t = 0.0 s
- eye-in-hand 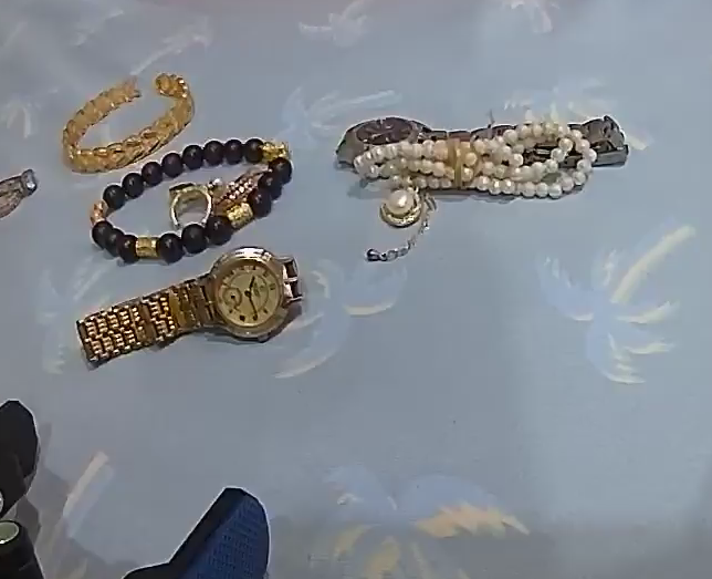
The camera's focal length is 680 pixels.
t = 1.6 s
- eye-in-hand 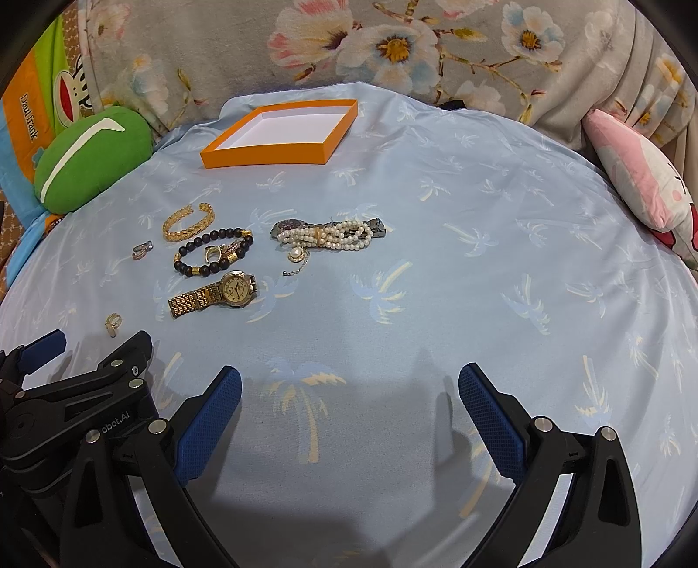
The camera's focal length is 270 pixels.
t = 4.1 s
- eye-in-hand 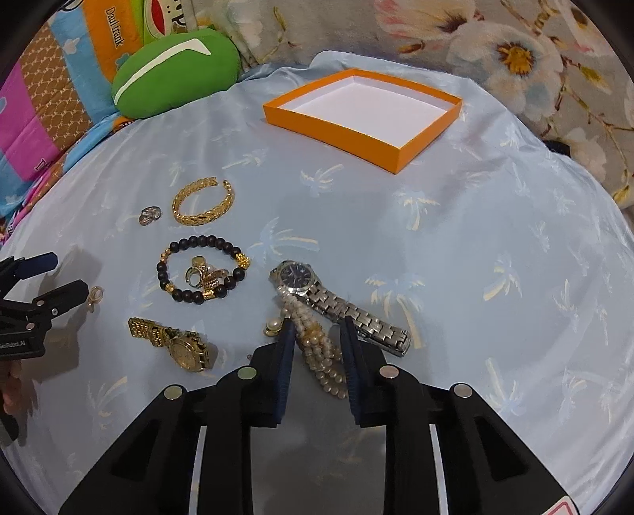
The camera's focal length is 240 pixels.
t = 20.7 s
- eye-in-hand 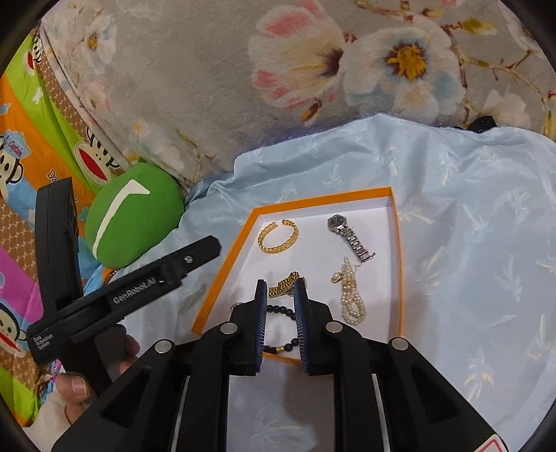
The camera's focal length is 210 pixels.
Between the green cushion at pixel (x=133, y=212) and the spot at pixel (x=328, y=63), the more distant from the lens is the green cushion at pixel (x=133, y=212).
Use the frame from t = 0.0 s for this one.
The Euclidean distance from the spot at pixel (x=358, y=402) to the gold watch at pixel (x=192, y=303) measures 5.4cm.
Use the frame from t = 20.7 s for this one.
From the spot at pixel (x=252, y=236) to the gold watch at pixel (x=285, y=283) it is 11.4cm.
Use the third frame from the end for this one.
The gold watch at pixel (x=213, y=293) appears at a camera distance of 16.1cm.
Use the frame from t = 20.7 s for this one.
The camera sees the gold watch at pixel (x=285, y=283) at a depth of 22.6cm.
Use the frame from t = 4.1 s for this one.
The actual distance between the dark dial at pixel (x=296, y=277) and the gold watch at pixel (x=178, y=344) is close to 8.0cm.
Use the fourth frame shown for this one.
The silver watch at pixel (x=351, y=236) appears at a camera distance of 23.7cm.
